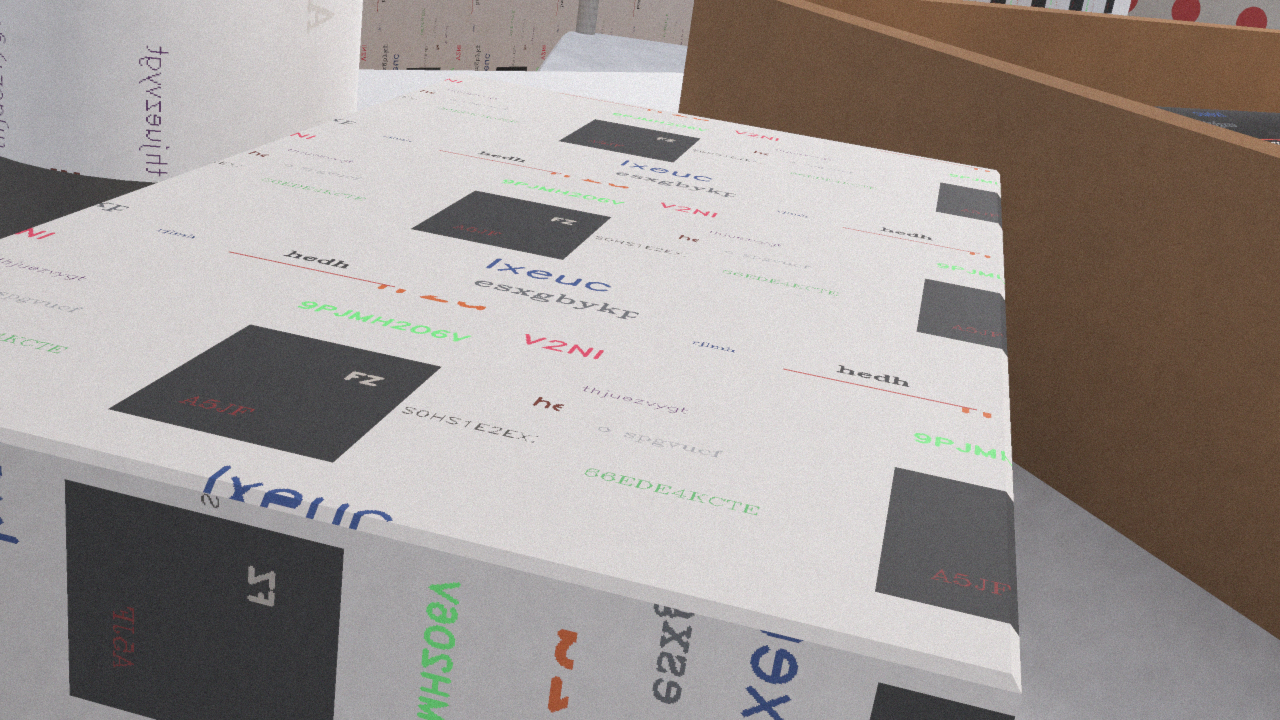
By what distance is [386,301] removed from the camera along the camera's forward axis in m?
0.14

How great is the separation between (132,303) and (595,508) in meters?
0.05

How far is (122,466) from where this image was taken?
98 millimetres

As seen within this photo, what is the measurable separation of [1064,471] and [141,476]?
0.21 m

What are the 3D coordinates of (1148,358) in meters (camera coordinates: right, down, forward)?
(0.093, 0.000, 0.248)

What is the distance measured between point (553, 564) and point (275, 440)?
0.03m

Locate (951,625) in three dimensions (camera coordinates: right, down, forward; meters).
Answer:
(0.021, 0.018, 0.092)

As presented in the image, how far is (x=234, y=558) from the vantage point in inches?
3.86

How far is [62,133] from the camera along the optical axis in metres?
0.24

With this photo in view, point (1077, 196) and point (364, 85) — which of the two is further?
point (364, 85)

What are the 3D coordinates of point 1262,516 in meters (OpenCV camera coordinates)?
(0.105, 0.026, 0.227)

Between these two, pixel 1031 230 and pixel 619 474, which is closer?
pixel 619 474

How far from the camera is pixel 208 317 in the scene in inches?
4.96

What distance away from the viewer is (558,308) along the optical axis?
5.56 inches

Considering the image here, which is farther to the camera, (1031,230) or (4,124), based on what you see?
(1031,230)

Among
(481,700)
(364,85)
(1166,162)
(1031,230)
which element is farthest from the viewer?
(364,85)

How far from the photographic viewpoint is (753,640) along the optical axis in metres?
0.09

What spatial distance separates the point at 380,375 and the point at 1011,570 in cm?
5.5

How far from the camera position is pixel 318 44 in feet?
0.84

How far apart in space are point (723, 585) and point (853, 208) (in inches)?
4.59

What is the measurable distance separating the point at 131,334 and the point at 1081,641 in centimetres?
15.8

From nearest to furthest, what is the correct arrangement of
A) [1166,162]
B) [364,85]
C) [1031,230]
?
[1166,162] < [1031,230] < [364,85]

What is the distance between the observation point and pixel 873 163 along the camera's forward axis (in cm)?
23.3
